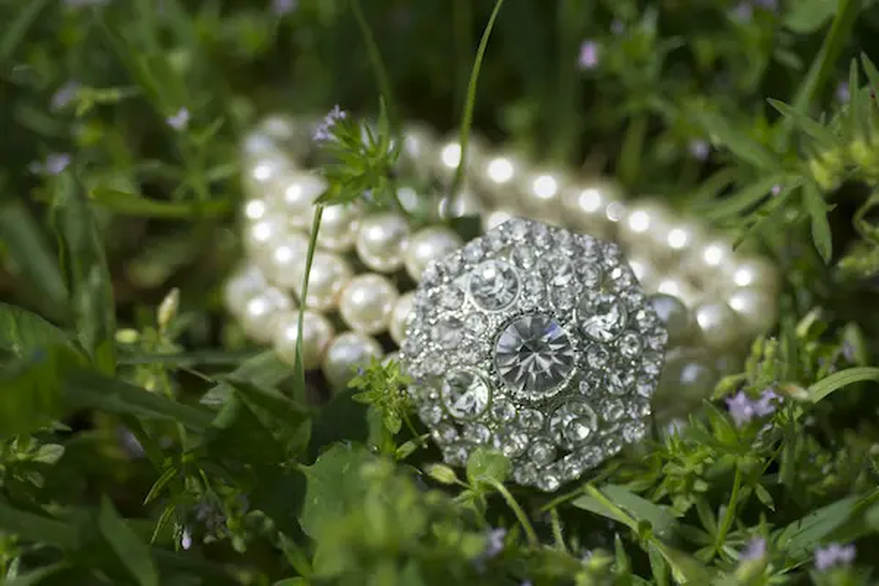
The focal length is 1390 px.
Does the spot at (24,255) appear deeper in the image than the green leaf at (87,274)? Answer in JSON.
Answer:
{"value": true}
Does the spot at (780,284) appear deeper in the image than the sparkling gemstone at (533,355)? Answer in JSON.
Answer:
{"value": true}
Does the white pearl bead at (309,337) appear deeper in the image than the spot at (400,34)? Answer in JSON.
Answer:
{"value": false}
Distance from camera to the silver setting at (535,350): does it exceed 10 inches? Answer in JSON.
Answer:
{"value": false}
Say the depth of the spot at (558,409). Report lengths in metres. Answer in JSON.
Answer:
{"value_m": 0.163}
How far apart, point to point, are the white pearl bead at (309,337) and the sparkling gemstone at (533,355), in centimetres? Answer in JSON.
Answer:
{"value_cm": 3.2}
